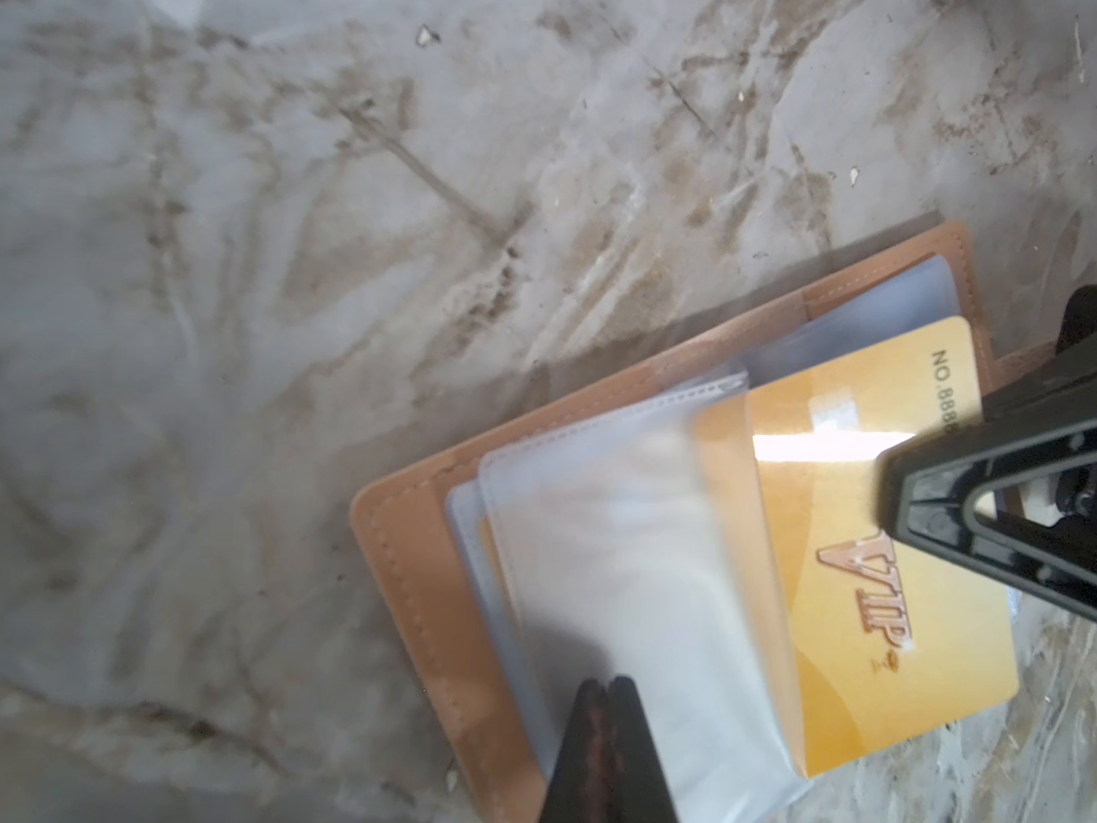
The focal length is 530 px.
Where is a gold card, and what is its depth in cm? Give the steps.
Location: (900, 629)
Edge pixels: (856, 352), (917, 735)
Apparent size = √((917 − 856)² + (735 − 352)²) = 388 px
Actual size ≈ 7.7 cm
Depth = focal length × actual size / apparent size = 530 × 7.7 / 388 = 10.5 cm
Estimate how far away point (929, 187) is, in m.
0.14
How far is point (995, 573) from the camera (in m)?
0.10
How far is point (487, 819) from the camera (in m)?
0.10
